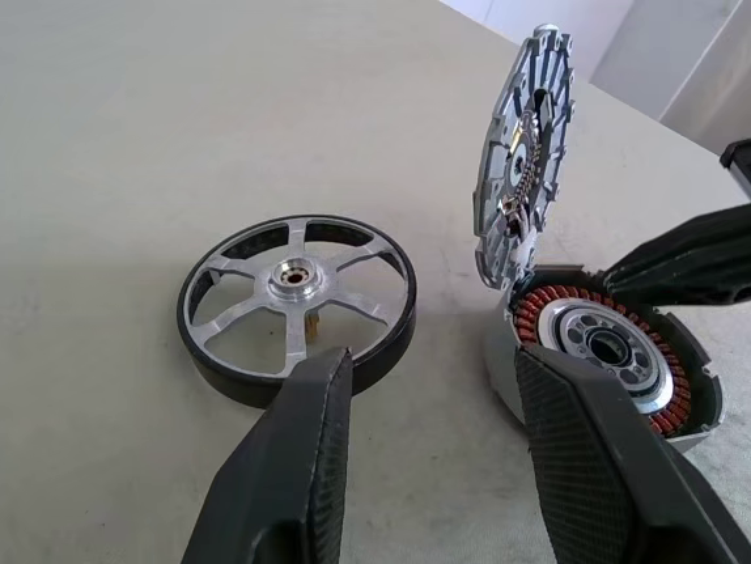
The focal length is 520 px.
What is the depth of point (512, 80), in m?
0.115
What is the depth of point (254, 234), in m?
0.164
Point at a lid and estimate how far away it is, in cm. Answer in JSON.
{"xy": [523, 151], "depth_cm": 14.6}
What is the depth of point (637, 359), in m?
0.162
